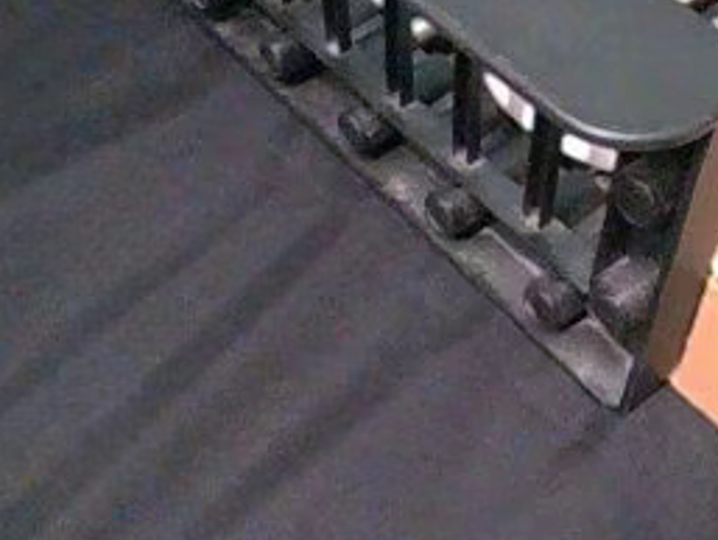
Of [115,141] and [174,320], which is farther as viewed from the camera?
[115,141]

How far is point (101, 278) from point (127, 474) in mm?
51

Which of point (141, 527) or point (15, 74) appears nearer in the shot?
point (141, 527)

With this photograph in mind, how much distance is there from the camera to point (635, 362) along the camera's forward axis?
20.6 centimetres

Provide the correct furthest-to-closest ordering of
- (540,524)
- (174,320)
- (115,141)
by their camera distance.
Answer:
(115,141) → (174,320) → (540,524)

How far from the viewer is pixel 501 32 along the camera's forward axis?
164 mm

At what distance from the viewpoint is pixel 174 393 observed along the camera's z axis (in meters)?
0.23

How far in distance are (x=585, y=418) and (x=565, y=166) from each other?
0.200 feet

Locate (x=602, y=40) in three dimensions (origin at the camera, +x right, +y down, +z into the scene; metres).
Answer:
(0.036, -0.033, 0.161)

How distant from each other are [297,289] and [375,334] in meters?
0.02

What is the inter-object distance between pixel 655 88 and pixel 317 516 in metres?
0.11

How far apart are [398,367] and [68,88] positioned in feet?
0.40

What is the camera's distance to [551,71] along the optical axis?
15.8cm

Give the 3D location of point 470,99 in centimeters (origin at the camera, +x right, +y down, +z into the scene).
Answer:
(2.3, -3.4, 22.5)

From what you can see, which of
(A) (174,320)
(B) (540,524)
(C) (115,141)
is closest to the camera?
(B) (540,524)

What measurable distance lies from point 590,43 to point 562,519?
0.09m

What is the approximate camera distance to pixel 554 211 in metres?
0.24

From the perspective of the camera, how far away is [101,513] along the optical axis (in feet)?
0.71

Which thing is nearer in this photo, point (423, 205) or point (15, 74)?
point (423, 205)

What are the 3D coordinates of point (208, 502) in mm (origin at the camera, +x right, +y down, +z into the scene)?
(-30, 46, 216)

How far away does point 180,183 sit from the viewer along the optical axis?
26.9cm

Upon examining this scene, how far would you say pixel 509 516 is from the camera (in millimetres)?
210

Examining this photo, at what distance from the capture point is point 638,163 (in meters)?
0.17
